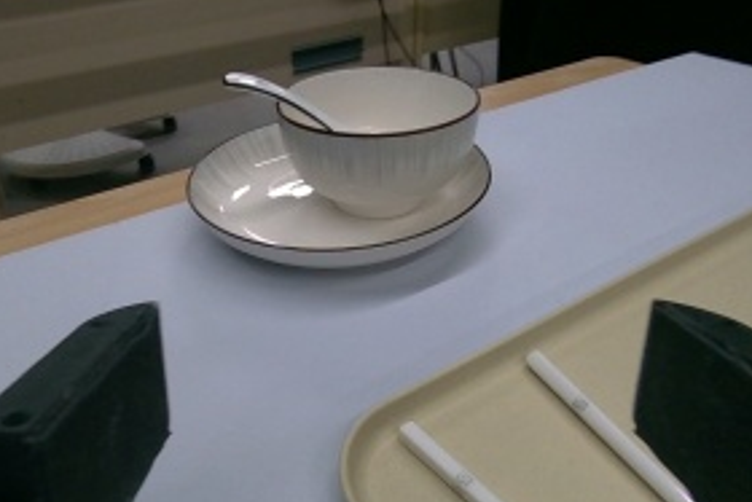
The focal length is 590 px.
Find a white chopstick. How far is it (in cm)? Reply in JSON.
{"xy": [420, 441], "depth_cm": 21.6}
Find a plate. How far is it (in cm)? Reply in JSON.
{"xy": [264, 210], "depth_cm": 36.1}
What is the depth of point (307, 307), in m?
0.30
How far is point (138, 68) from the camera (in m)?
1.26
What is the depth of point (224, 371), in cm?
26.3
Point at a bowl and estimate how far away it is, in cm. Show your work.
Position in the image: (380, 162)
Opposite edges: (286, 142), (471, 142)
Span in the image = 471 - 286 = 185 px
Real span ≈ 9.9 cm
Distance = focal length · real span / span in the image = 590 · 9.9 / 185 = 31.6 cm
